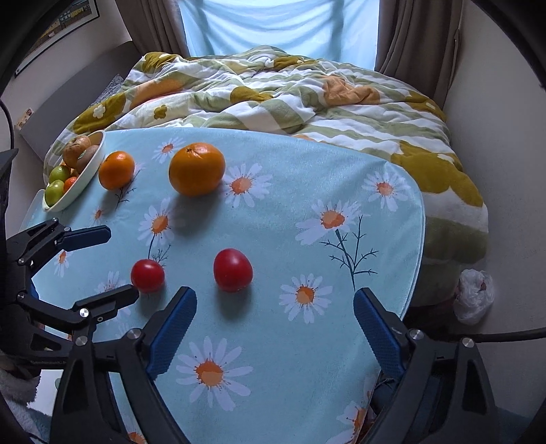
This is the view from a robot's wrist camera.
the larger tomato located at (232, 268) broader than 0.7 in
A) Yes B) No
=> A) Yes
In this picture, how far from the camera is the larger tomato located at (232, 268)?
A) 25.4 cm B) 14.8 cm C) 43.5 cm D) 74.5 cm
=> B) 14.8 cm
